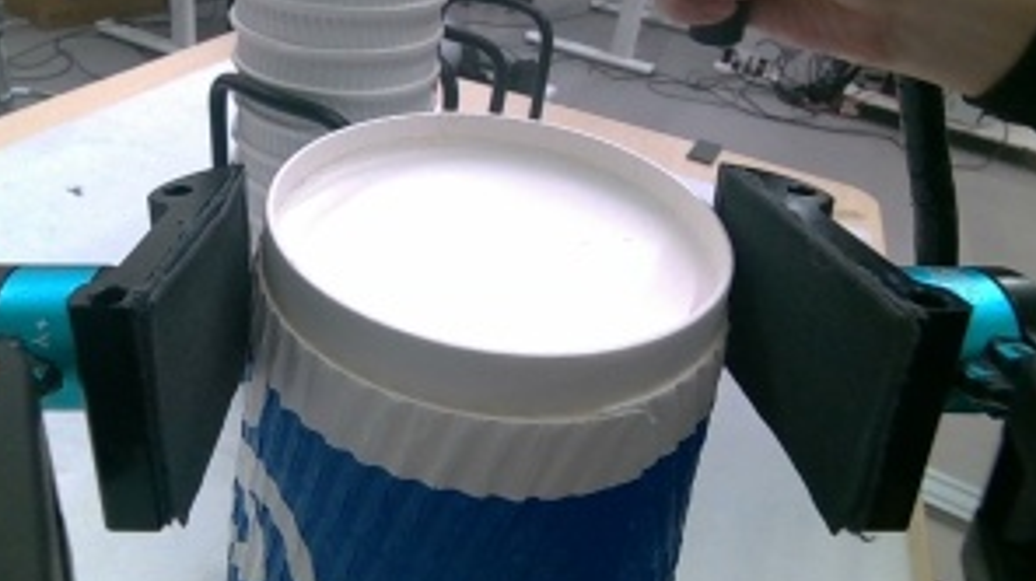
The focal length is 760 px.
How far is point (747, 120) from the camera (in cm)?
249.2
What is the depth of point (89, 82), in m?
2.125
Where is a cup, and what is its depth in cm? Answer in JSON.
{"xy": [484, 369], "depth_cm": 7.0}
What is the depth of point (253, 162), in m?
0.283
